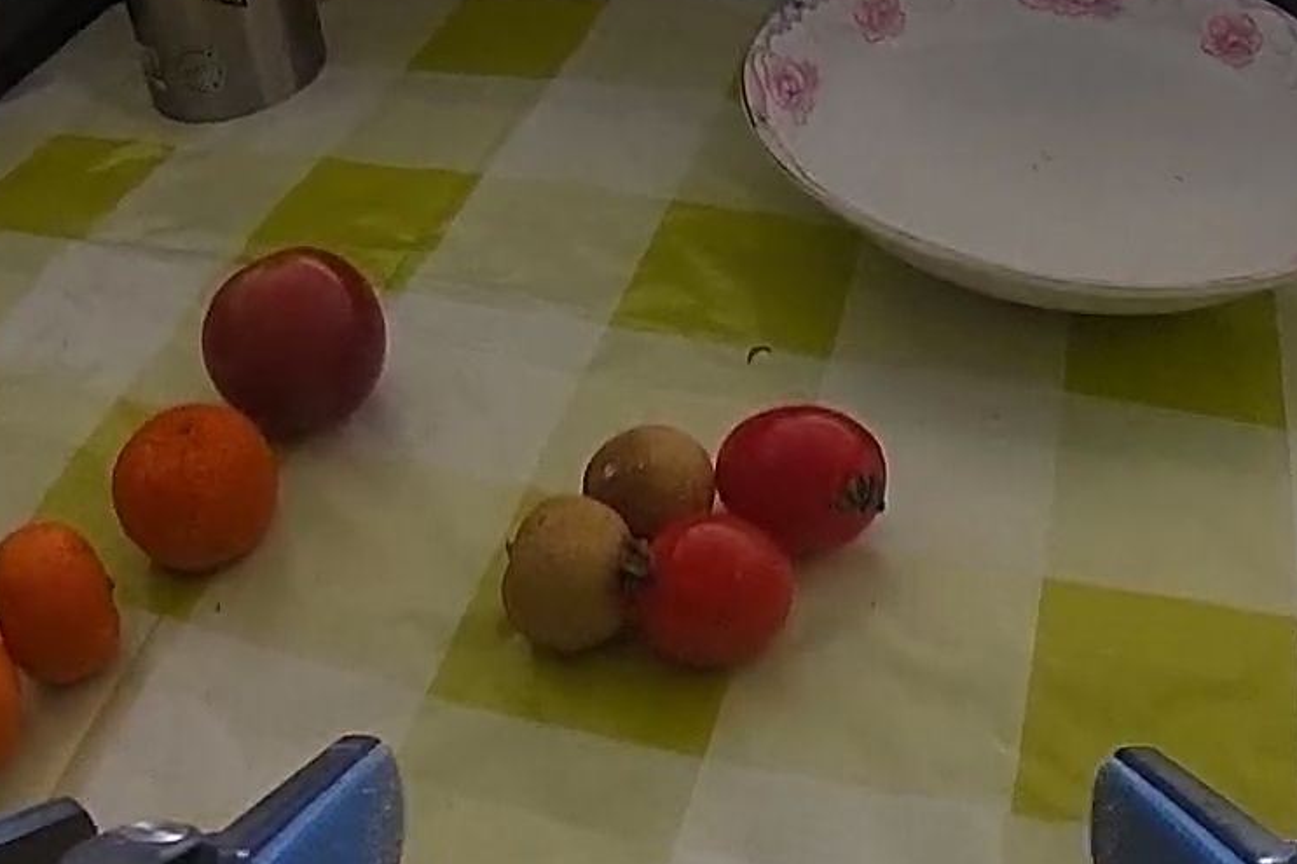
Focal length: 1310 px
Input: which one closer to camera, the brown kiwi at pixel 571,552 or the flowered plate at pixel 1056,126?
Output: The brown kiwi
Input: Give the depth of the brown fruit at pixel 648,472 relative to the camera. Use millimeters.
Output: 259 millimeters
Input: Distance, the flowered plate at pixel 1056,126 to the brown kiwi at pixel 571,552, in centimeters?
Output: 21 centimeters
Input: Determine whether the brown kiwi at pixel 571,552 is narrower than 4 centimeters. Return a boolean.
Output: True
